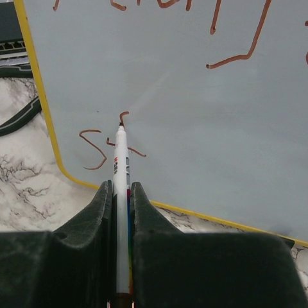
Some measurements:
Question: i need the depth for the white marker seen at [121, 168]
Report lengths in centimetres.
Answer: 15.1 cm

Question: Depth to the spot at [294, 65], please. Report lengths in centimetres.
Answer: 13.8 cm

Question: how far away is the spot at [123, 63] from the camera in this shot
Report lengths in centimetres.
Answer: 16.0 cm

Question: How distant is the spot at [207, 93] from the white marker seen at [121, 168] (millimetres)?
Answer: 72 mm

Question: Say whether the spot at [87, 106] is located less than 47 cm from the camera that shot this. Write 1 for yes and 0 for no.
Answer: 1

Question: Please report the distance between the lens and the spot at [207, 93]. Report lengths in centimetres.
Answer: 16.2 cm

